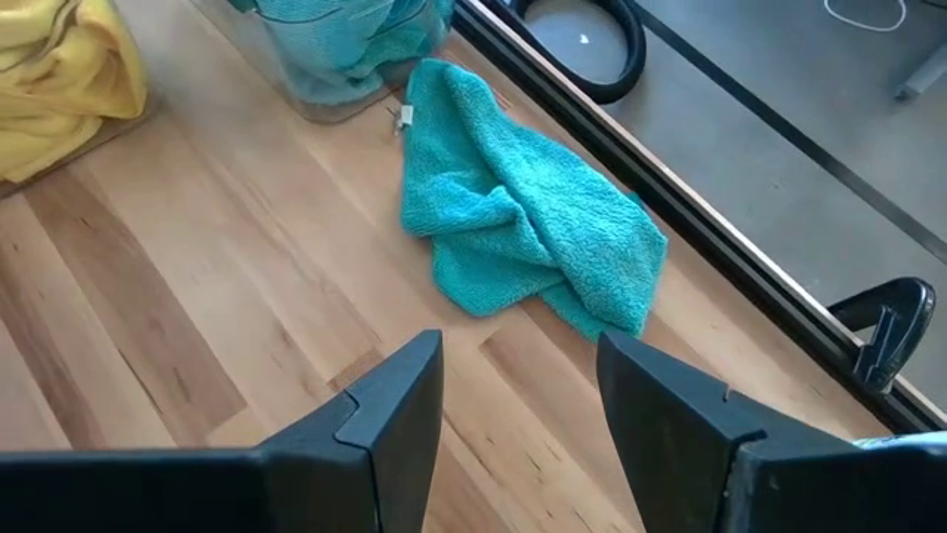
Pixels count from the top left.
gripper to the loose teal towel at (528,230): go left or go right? Right
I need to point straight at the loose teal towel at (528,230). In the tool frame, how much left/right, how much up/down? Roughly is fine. 2 centimetres right, then 4 centimetres down
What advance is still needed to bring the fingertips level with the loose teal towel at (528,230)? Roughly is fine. 22 centimetres
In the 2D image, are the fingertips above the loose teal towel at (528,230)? No
